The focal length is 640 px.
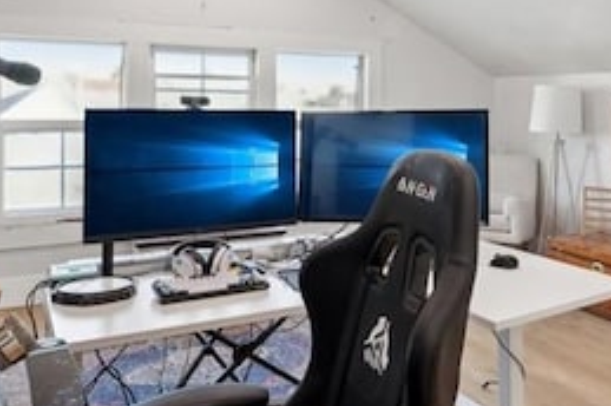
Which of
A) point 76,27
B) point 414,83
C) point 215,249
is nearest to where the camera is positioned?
point 215,249

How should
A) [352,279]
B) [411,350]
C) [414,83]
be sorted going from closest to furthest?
1. [411,350]
2. [352,279]
3. [414,83]

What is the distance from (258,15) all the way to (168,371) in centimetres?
266

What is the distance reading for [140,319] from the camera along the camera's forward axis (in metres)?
1.87

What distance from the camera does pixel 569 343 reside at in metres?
3.55

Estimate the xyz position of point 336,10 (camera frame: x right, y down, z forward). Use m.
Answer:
(0.26, -1.56, 5.04)

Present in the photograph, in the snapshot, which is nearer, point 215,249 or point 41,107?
point 215,249

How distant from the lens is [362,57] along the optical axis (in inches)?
207

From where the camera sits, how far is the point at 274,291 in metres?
2.08

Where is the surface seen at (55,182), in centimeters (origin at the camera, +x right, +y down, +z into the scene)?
(-163, -18, 462)

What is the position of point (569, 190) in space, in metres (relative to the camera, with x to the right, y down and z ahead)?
(2.07, -0.11, 4.82)

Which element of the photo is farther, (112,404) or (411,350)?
(112,404)

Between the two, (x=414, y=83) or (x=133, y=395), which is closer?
(x=133, y=395)

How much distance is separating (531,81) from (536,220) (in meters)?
1.16

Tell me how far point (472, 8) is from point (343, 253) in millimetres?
3628

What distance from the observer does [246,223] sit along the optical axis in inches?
89.9

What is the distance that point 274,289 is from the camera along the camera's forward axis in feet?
6.90

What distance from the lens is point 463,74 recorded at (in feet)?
18.0

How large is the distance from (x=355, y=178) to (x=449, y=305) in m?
1.38

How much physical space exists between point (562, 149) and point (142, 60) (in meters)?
3.21

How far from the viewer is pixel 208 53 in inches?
190

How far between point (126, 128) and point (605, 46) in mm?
3328

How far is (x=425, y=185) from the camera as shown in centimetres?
119
